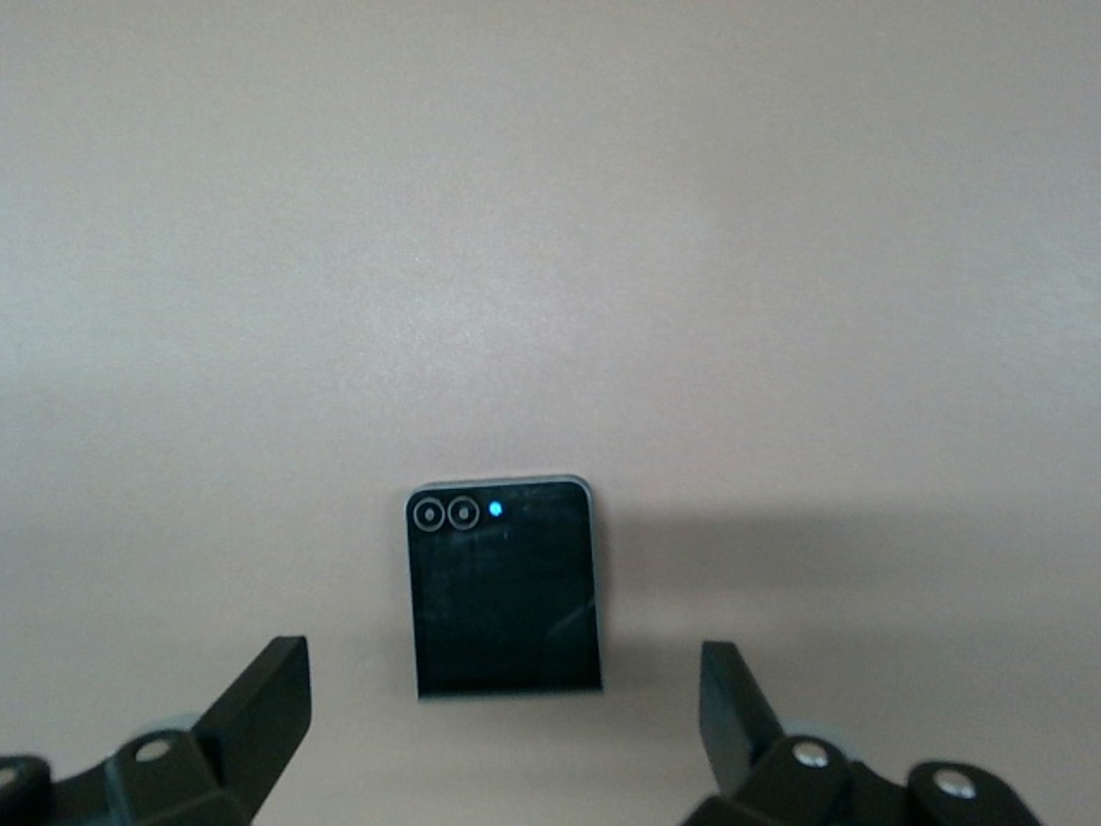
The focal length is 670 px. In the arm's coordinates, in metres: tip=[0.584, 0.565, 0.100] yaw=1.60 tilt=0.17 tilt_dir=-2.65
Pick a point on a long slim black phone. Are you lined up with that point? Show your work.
Long slim black phone: at (503, 567)
Spot straight below the gripper: (543, 578)
Error right in the image ≈ -0.016 m
Error up in the image ≈ 0.004 m
Image right, in the arm's axes = (cos(yaw), sin(yaw)) = (cos(1.60), sin(1.60)) = (-0.029, 1.000)
Image up, in the arm's axes = (-sin(yaw), cos(yaw)) = (-1.000, -0.029)
Move = error right * image right + error up * image up = -0.016 * (-0.029, 1.000) + 0.004 * (-1.000, -0.029) = (-0.004, -0.016) m
Goal = tip + move = (0.584, 0.565) + (-0.004, -0.016) = (0.580, 0.549) m
Distance to move = sqrt((-0.004)^2 + (-0.016)^2) = 0.016 m
Lined up (within 0.02 m)? 0.016 < 0.02, so yes
